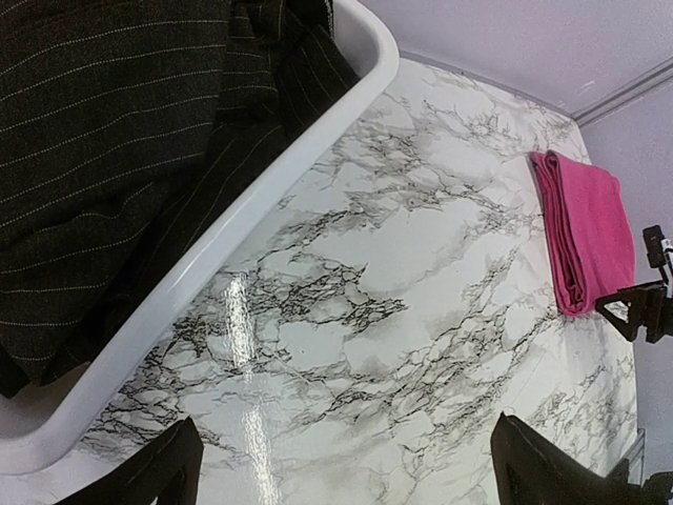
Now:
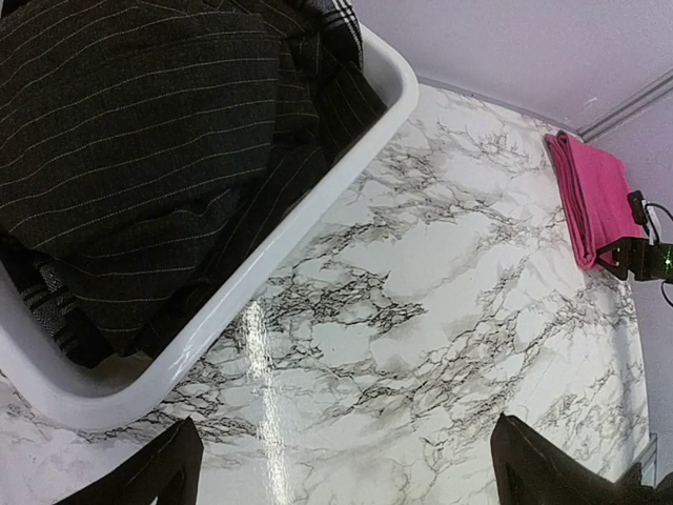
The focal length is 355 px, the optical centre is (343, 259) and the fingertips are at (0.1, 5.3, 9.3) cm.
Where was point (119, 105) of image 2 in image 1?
[23, 86]
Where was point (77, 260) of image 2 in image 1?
out of view
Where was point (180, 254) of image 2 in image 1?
[88, 268]
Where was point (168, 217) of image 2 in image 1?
[71, 223]
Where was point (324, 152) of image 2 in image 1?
[285, 131]
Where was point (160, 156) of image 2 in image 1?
[70, 145]
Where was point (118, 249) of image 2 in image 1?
[19, 264]
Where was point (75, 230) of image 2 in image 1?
out of view
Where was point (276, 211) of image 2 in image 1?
[218, 205]
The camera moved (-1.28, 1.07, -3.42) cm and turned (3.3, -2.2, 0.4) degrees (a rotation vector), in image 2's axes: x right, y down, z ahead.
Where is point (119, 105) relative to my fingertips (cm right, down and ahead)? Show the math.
Same point in image 1: (23, 86)
Lens distortion: too large to triangulate
Depth by eye ≈ 11.7 cm
Right of the camera ≈ -9.2 cm
Down from the camera ≈ -6.4 cm
From the fingertips = (right, down, depth) - fingertips = (-9.2, -6.4, 11.7) - (0.1, 5.3, 9.3) = (-9.3, -11.7, 2.4) cm
Between the fingers? no
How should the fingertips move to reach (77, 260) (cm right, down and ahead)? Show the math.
Same point in image 1: out of view, so can't triangulate
Depth by eye ≈ 11.5 cm
Right of the camera ≈ -10.7 cm
Down from the camera ≈ 0.0 cm
From the fingertips = (right, down, depth) - fingertips = (-10.7, 0.0, 11.5) - (0.1, 5.3, 9.3) = (-10.8, -5.3, 2.2) cm
Between the fingers? no
